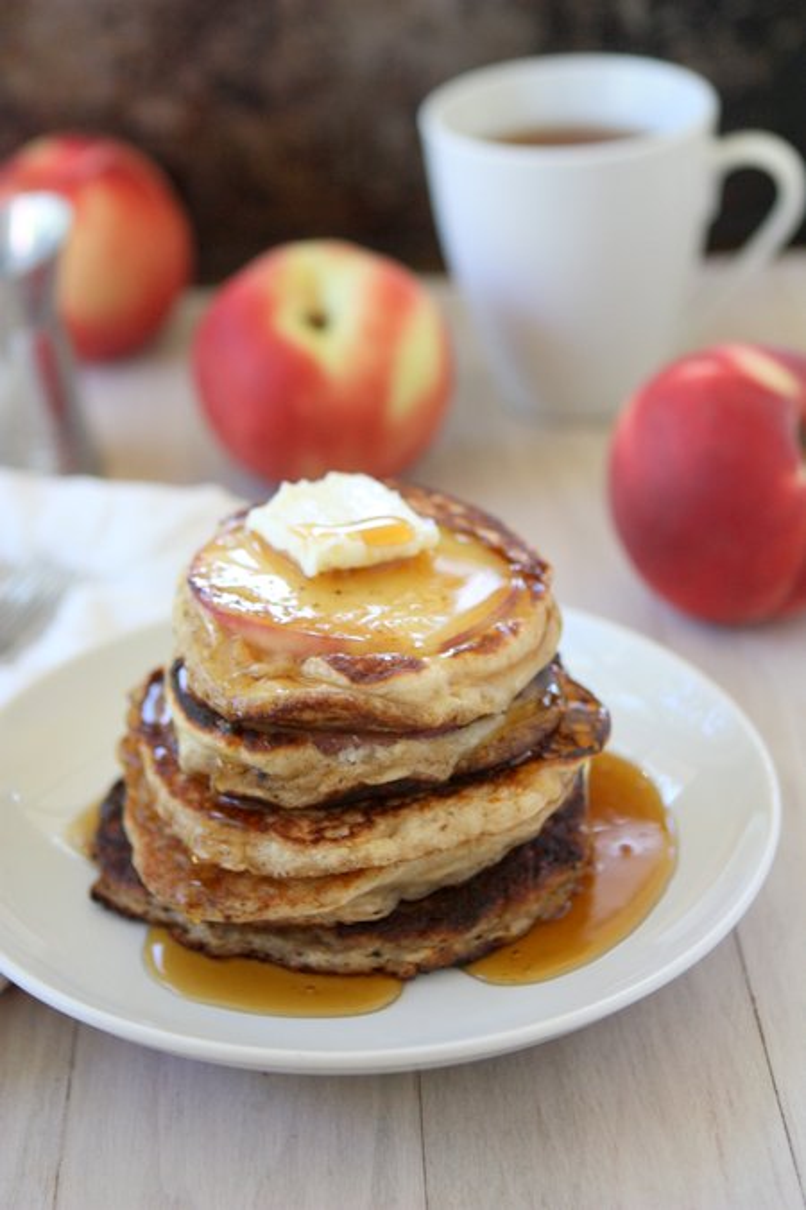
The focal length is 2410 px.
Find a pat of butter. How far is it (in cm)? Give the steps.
Location: (341, 524)
Edges: (248, 518), (437, 529)
Span in the image = √((437 − 248)² + (529 − 518)²) = 189 px
Physical span ≈ 4.0 cm
Distance from the camera = focal length × physical span / span in the image = 2410 × 4.0 / 189 = 51.0 cm
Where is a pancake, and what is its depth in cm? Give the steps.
Location: (389, 936)
Edges: (102, 904), (572, 897)
Span in the image = √((572 − 102)² + (904 − 897)²) = 470 px
Physical span ≈ 9.7 cm
Distance from the camera = focal length × physical span / span in the image = 2410 × 9.7 / 470 = 49.7 cm
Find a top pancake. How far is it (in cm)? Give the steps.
Location: (378, 669)
Edges: (188, 676), (557, 615)
Span in the image = √((557 − 188)² + (676 − 615)²) = 374 px
Physical span ≈ 7.5 cm
Distance from the camera = focal length × physical span / span in the image = 2410 × 7.5 / 374 = 48.3 cm
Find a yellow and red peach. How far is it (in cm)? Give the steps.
Location: (323, 363)
Edges: (194, 354), (450, 371)
Span in the image = √((450 − 194)² + (371 − 354)²) = 257 px
Physical span ≈ 7.7 cm
Distance from the camera = focal length × physical span / span in the image = 2410 × 7.7 / 257 = 72.2 cm
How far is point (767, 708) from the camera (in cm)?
60.8
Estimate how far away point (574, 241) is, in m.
0.729
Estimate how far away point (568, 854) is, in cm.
50.7
